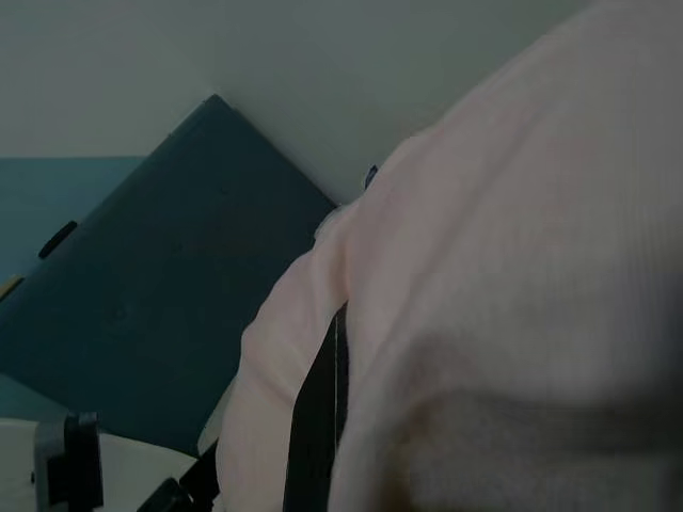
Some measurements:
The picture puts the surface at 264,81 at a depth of 93.0 cm.
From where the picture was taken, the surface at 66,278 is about 88.5 cm away.
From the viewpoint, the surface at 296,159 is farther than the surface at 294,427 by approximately 99.7 cm.
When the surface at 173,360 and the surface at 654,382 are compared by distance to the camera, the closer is the surface at 654,382.
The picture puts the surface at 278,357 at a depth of 12.9 cm.
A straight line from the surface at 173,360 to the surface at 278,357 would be 92.0 cm long.
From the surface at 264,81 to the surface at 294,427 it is 95.6 cm.
